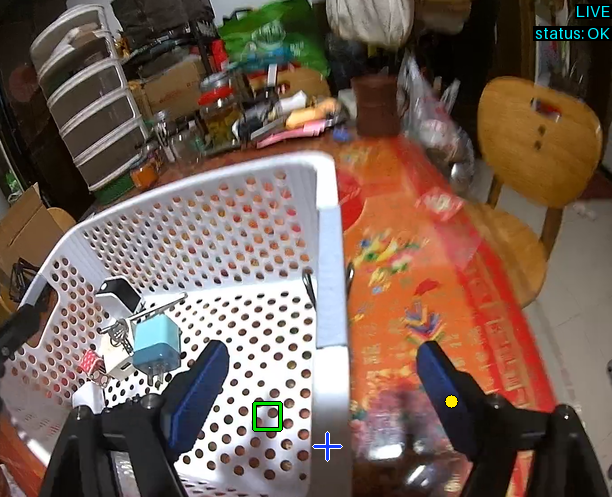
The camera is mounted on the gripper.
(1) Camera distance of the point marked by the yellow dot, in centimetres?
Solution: About 7.3 cm from the camera.
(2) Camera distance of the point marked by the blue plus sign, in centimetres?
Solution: The depth is 5.9 cm.
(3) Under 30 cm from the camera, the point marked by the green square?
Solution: Yes.
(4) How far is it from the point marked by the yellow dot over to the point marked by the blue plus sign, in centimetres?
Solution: Just about 4.6 cm.
